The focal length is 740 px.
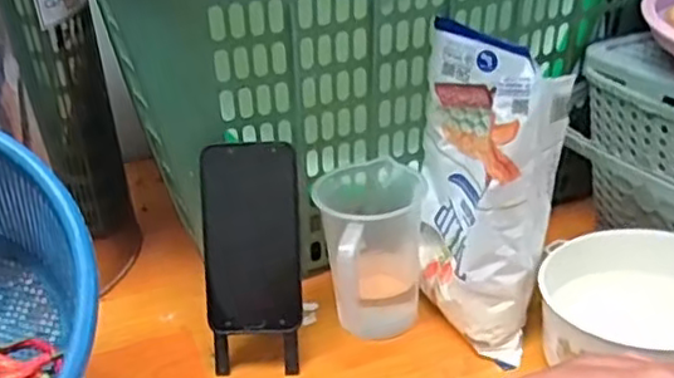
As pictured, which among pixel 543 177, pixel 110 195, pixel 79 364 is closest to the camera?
pixel 79 364

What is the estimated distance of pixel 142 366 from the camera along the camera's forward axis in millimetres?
636

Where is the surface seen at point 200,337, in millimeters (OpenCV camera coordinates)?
(-122, 133, 663)

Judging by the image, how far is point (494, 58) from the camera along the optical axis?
0.593 metres

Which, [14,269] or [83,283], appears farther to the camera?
[14,269]

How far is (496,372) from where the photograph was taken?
1.947ft

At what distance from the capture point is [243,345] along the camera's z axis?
25.06 inches

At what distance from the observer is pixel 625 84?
2.039 feet

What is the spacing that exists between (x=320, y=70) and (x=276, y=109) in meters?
0.048

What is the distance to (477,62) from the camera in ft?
1.977

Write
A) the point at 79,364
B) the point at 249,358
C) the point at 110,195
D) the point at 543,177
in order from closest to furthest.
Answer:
the point at 79,364, the point at 543,177, the point at 249,358, the point at 110,195

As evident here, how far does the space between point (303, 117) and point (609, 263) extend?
0.972ft

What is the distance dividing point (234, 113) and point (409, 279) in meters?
0.210

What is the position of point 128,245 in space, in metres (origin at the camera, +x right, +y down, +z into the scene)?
(-0.224, 0.061, 0.796)

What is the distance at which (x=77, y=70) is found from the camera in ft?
2.233

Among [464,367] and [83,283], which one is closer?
[83,283]

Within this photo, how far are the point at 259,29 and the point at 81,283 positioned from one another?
23.0cm

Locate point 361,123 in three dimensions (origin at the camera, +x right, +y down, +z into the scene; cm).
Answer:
(2.1, -5.6, 64.1)

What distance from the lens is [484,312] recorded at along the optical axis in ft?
1.952

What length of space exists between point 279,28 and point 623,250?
34.6cm

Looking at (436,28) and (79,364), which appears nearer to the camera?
(79,364)

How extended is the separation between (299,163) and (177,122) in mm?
110

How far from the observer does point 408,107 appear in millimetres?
651
